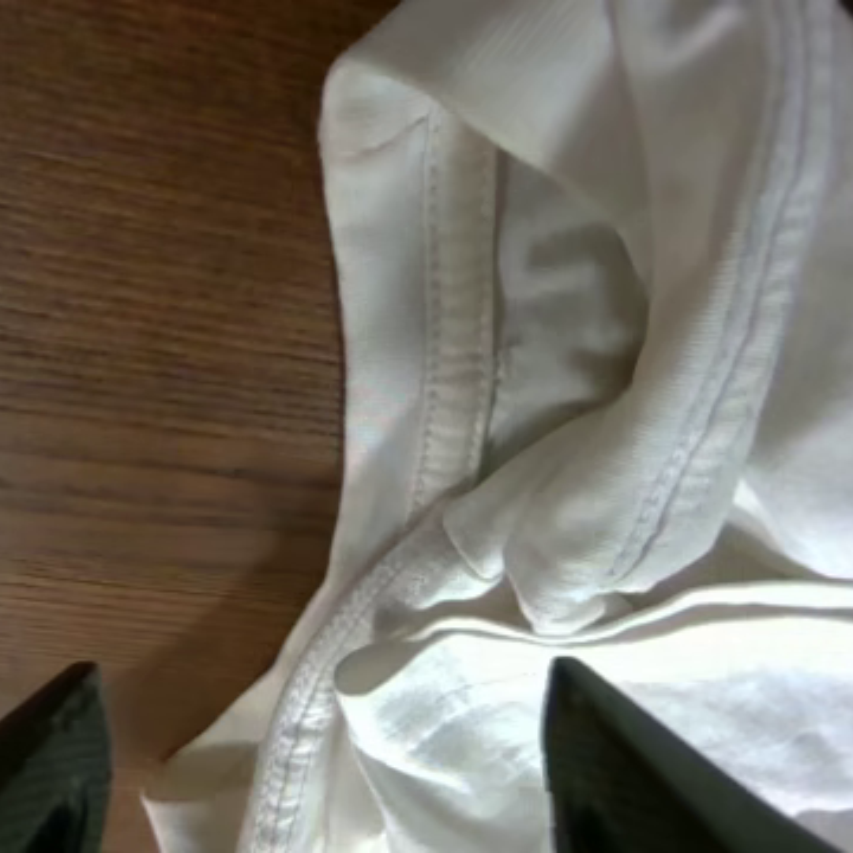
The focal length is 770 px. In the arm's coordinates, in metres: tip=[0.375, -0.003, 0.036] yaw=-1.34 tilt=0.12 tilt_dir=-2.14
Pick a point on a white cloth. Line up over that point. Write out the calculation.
White cloth: pixel (716, 273)
Where the gripper would land: (308, 487)
Gap right in the picture: about 0.042 m
Gap up in the picture: about 0.051 m
Picture right, in the arm's axes = (cos(yaw), sin(yaw)) = (cos(-1.34), sin(-1.34)) = (0.229, -0.973)
Picture up, in the arm's axes = (-sin(yaw), cos(yaw)) = (0.973, 0.229)
Move = gap right * picture right + gap up * picture up = 0.042 * (0.229, -0.973) + 0.051 * (0.973, 0.229) = (0.059, -0.029) m
New position = tip + move = (0.375, -0.003) + (0.059, -0.029) = (0.434, -0.032) m
Distance to move = sqrt(0.059^2 + (-0.029)^2) = 0.066 m
Lined up before moving (within 0.02 m)? 0.066 >= 0.02, so no
